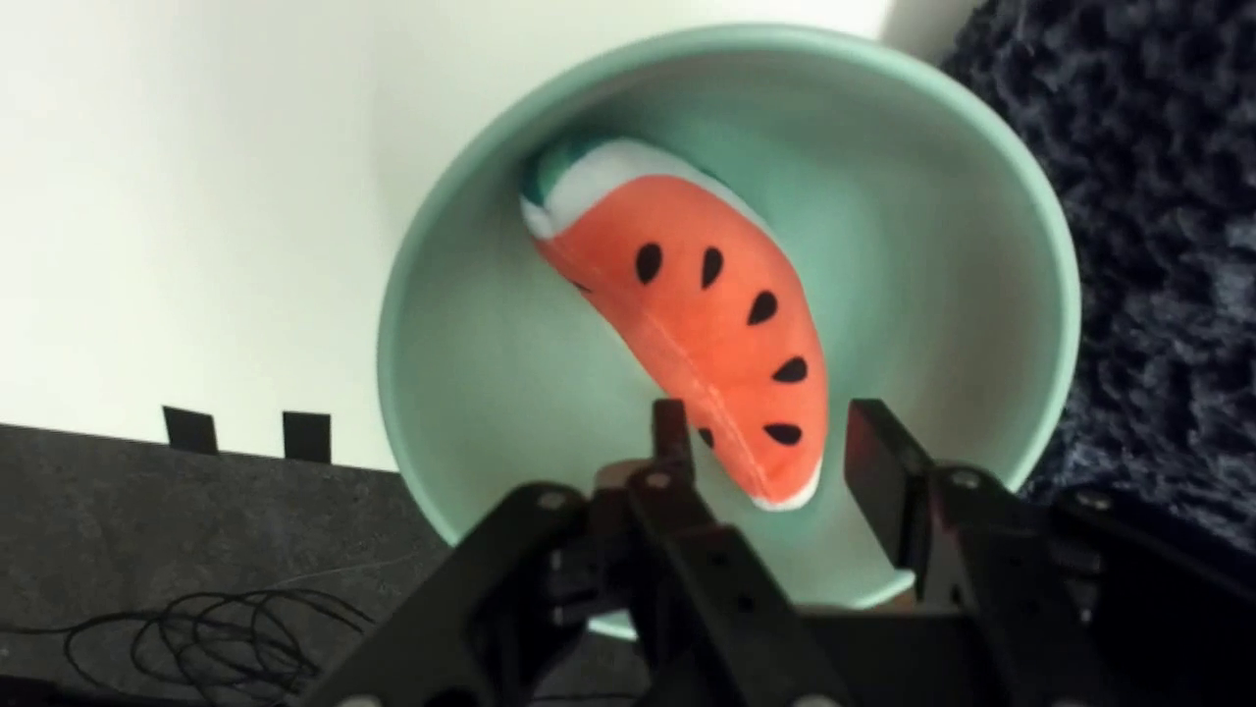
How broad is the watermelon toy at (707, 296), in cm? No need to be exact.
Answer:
Somewhere near 5 centimetres.
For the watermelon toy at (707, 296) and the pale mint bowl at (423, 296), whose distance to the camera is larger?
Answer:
The watermelon toy.
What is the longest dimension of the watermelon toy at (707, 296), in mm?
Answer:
About 104 millimetres.
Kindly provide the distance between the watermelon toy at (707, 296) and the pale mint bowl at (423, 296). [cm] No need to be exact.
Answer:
The distance is about 7 centimetres.
